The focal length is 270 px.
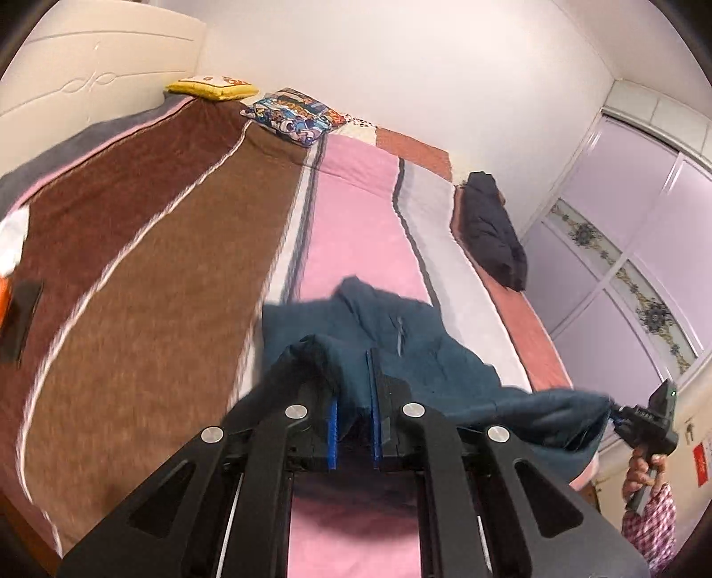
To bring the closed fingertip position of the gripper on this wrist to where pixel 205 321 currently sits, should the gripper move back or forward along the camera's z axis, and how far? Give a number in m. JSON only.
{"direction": "forward", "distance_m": 0.234}

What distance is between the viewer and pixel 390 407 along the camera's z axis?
81mm

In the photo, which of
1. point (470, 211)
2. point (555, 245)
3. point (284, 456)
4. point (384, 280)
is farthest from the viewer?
point (555, 245)

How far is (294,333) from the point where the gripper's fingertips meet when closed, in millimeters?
266

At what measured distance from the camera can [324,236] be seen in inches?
26.24

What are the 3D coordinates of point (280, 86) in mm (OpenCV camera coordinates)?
(-391, -1075, 1116)

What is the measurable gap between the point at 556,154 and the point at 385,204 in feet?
5.01

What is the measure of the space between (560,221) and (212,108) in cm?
224.4

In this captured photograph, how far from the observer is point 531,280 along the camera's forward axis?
5.685ft

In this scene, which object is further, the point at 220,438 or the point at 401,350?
the point at 401,350

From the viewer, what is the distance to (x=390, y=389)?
0.09 metres

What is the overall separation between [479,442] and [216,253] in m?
0.51

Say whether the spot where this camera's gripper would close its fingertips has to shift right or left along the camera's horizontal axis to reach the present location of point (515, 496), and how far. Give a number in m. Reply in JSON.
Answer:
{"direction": "right", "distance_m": 0.036}

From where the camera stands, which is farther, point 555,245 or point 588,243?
point 555,245

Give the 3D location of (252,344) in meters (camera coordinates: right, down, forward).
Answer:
(-0.150, 0.077, 0.381)

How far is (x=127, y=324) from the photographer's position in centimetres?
28.6

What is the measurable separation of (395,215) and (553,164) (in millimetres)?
1516

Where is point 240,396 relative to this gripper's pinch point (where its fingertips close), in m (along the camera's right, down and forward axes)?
(-0.148, 0.101, 0.188)

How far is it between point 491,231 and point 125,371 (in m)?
1.31

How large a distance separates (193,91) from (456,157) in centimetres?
146.8

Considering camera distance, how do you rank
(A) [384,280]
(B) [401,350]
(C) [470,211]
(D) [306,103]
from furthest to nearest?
(C) [470,211], (D) [306,103], (A) [384,280], (B) [401,350]

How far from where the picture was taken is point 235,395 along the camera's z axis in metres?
0.32

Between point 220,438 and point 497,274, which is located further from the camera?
point 497,274

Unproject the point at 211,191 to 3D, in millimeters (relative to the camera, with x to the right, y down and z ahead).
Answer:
(-360, -251, 594)

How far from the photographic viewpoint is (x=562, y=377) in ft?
2.49

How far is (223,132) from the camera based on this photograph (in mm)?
856

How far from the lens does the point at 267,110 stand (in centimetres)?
92.2
